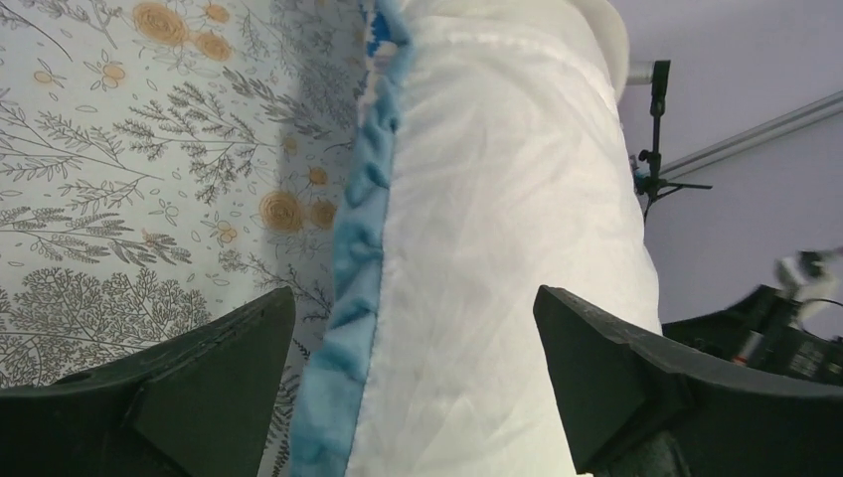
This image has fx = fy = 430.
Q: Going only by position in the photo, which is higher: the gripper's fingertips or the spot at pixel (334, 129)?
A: In the photo, the spot at pixel (334, 129) appears higher than the gripper's fingertips.
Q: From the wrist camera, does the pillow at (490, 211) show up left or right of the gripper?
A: For the pillow at (490, 211), it's right.
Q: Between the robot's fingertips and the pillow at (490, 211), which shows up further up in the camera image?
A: In the camera image, the pillow at (490, 211) appears further up.
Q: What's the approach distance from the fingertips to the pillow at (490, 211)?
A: 122 millimeters in the pointing direction.
